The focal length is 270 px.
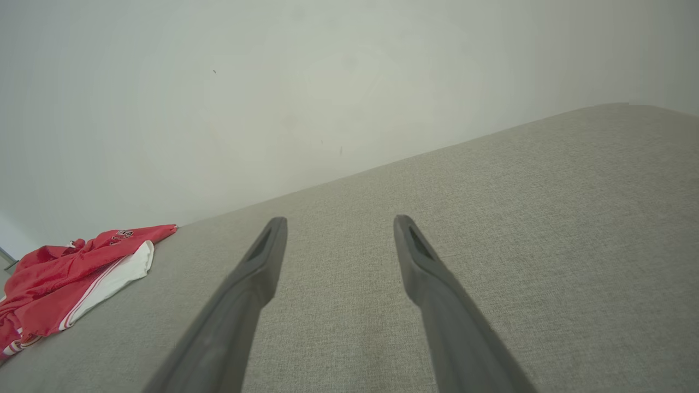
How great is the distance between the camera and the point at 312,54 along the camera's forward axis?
20.19 inches

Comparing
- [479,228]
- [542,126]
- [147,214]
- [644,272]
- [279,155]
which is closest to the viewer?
[644,272]

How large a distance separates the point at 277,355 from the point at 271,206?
0.29 meters

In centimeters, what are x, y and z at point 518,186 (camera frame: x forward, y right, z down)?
(27.3, 17.2, -3.1)

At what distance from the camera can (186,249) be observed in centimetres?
42.3

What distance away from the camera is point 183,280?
34.3 centimetres

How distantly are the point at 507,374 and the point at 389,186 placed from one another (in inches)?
12.75

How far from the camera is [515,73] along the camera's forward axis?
1.634ft

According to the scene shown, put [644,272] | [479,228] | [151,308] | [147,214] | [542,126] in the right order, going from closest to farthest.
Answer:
1. [644,272]
2. [479,228]
3. [151,308]
4. [542,126]
5. [147,214]

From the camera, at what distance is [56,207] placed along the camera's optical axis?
77.1 cm

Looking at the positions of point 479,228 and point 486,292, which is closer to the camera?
point 486,292

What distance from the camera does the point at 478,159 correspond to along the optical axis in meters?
0.35

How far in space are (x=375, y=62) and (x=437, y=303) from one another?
54.3 centimetres

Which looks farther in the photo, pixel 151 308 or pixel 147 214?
pixel 147 214

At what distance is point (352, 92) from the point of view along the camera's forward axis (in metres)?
0.54

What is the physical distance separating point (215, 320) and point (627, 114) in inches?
20.24

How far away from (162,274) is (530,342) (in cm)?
43.8

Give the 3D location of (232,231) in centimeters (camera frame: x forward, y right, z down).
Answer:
(41.8, -18.5, 2.2)

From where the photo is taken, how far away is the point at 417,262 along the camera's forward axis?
3.39 inches

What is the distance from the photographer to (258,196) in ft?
2.25

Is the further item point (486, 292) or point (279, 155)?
point (279, 155)

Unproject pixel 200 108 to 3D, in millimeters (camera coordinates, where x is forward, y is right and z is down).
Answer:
(585, -334, -241)

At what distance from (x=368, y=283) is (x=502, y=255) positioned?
0.11m
